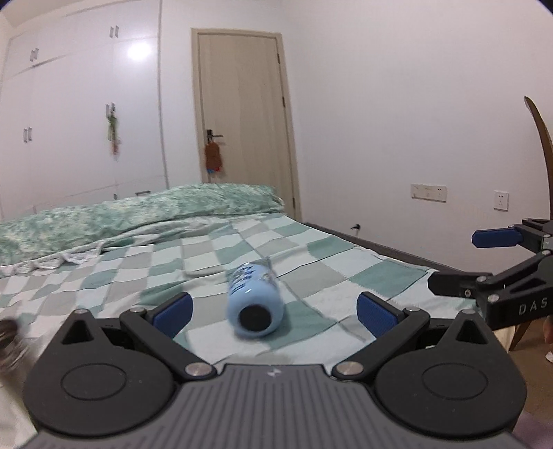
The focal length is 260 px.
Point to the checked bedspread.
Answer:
(145, 273)

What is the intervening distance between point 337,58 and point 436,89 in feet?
2.99

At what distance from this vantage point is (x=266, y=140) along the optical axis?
2296 mm

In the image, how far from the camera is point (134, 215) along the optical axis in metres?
0.90

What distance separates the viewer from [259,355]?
297mm

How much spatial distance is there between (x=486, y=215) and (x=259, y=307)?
4.150 feet

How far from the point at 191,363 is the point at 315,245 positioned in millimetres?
559

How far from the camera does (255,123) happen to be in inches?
87.22

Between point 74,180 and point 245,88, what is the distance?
170.7 cm

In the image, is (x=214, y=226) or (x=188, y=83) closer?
(x=214, y=226)

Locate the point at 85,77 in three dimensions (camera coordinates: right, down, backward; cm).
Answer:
(-163.0, -130.2, -144.7)

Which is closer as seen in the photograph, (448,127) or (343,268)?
(343,268)

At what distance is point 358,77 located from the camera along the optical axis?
1.52 meters

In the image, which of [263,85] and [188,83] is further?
[263,85]

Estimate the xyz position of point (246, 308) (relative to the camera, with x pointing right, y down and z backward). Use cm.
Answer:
(-4.0, 10.3, -32.5)

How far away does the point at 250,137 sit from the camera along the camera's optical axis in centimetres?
222.8

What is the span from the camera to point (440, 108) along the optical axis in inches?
42.10

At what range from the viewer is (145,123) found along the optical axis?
70.91 inches

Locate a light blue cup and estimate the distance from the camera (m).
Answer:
(255, 299), 0.326 m
